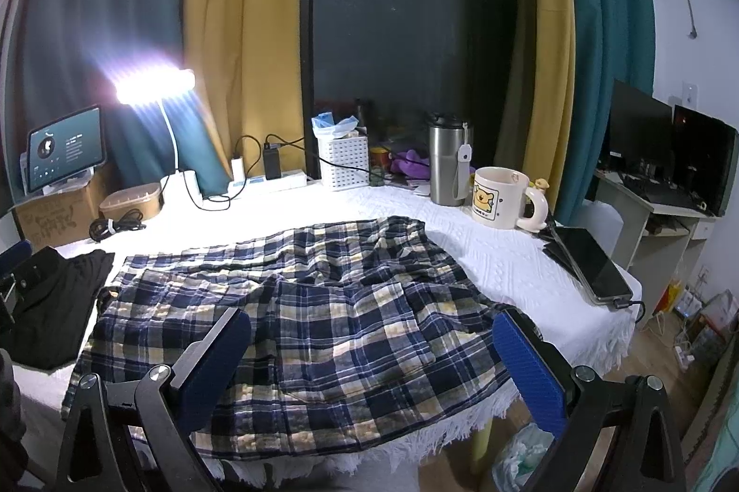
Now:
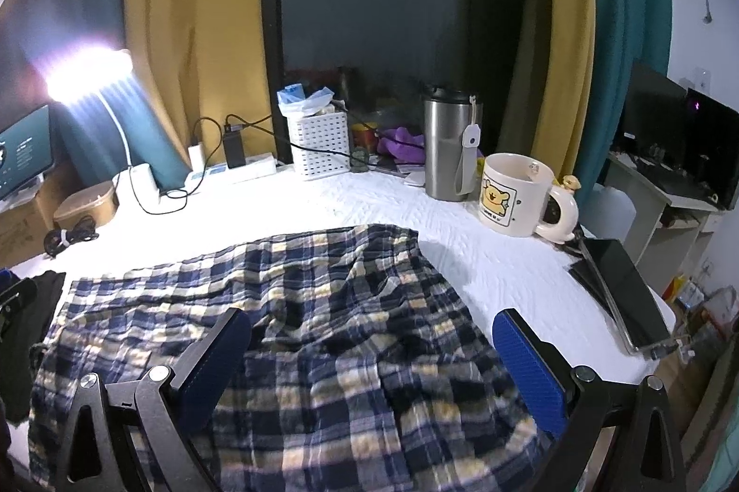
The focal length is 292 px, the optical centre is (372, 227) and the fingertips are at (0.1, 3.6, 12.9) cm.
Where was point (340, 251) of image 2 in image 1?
[367, 233]
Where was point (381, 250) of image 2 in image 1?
[398, 232]
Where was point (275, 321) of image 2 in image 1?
[322, 274]
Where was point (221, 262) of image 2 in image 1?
[272, 242]
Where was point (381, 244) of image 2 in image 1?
[397, 228]
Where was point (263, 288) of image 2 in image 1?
[309, 257]
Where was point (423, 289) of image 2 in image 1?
[429, 255]
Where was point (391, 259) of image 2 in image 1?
[405, 237]
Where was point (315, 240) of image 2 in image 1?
[348, 227]
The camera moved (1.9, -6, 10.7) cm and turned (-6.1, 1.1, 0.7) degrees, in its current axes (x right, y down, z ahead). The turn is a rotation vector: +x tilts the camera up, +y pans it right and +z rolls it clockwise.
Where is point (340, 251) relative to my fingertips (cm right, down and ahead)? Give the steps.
Match in image 1: (367, 233)
Lens distortion: small
Without the rotation = (367, 233) rotated by (6.1, -1.1, -0.7) degrees = (361, 202)
Disparity in y = 202 - 251 = -49 px
Pixels from centre = 202 - 227 = -25 px
Depth = (focal length × move down - pixels from centre × move ahead) / disparity = (292 × (-6) - (-25) × 10.7) / (-49) = (-1752 - (-267.5)) / (-49) = -1484.5 / (-49) = 30.3 cm
Right of the camera = (x - centre x) × depth / focal length = (340 - 372) × 30.3 / 292 = -3.3 cm
Down from the camera = (y - centre y) × depth / focal length = (251 - 227) × 30.3 / 292 = 2.5 cm
Offset = (right, down, depth) - fingertips = (-3.3, 2.5, 30.3) - (0.1, 3.6, 12.9) = (-3.4, -1.1, 17.4) cm
Between the fingers? no
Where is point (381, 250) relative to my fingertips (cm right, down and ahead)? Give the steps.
Match in image 1: (398, 232)
Lens distortion: small
Without the rotation = (398, 232) rotated by (6.1, -1.1, -0.7) degrees = (392, 201)
Disparity in y = 201 - 250 = -49 px
Pixels from centre = 201 - 227 = -26 px
Depth = (focal length × move down - pixels from centre × move ahead) / disparity = (292 × (-6) - (-26) × 10.7) / (-49) = (-1752 - (-278.2)) / (-49) = -1473.8 / (-49) = 30.1 cm
Right of the camera = (x - centre x) × depth / focal length = (381 - 372) × 30.1 / 292 = 0.9 cm
Down from the camera = (y - centre y) × depth / focal length = (250 - 227) × 30.1 / 292 = 2.4 cm
Offset = (right, down, depth) - fingertips = (0.9, 2.4, 30.1) - (0.1, 3.6, 12.9) = (0.8, -1.2, 17.2) cm
Between the fingers? no
